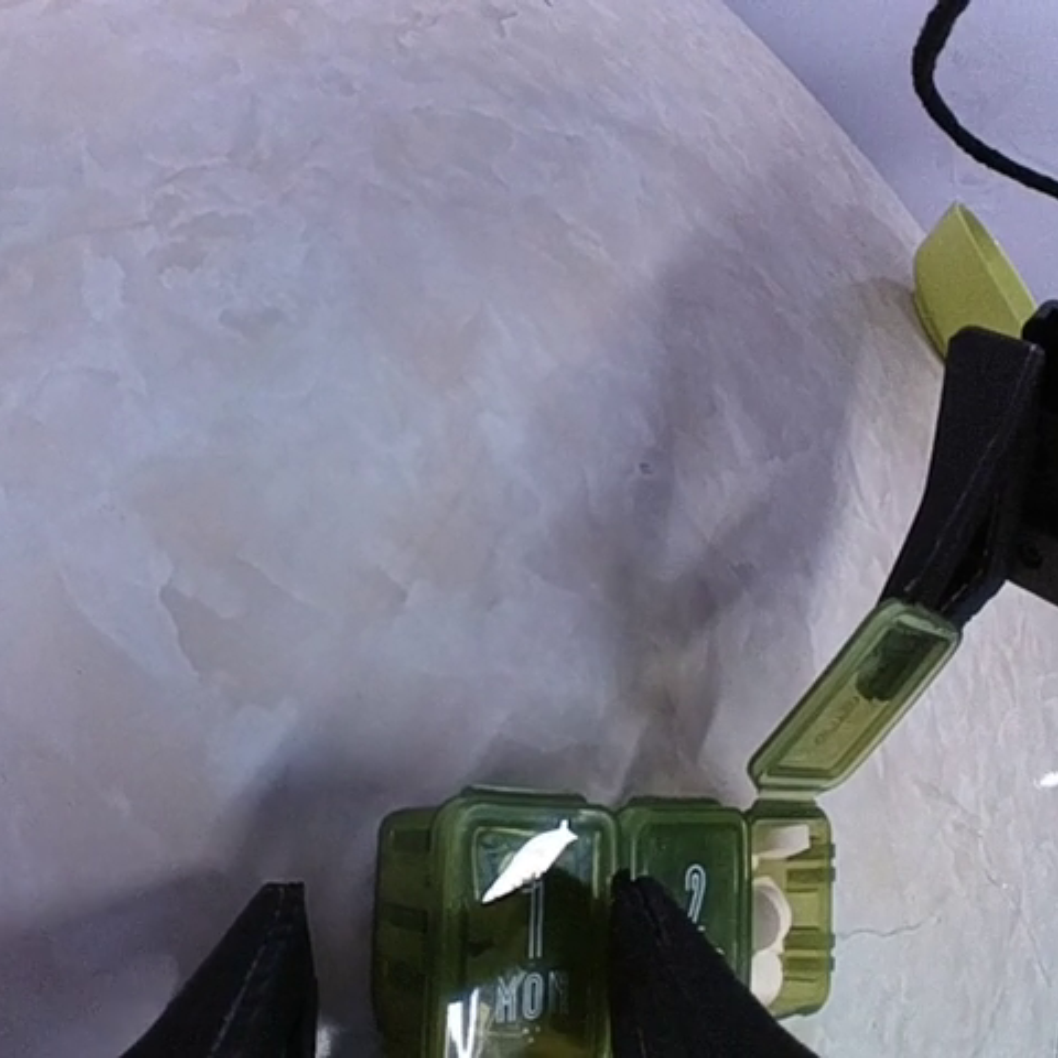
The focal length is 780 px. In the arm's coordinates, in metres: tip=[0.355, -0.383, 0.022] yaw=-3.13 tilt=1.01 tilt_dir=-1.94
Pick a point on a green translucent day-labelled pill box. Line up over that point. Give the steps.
Green translucent day-labelled pill box: pixel (497, 876)
Where the gripper would land: (457, 915)
Offset right in the picture ≈ 0.000 m
Offset up in the picture ≈ 0.005 m
Picture right, in the arm's axes = (cos(yaw), sin(yaw)) = (cos(-3.13), sin(-3.13)) = (-1.000, -0.012)
Picture up, in the arm's axes = (-sin(yaw), cos(yaw)) = (0.012, -1.000)
Move = offset right * picture right + offset up * picture up = 0.000 * (-1.000, -0.012) + 0.005 * (0.012, -1.000) = (0.000, -0.005) m
Target = tip + move = (0.355, -0.383) + (0.000, -0.005) = (0.355, -0.388) m
Distance to move = sqrt(0.000^2 + (-0.005)^2) = 0.005 m
Lined up before the move (within 0.02 m)? 0.005 < 0.02, so yes
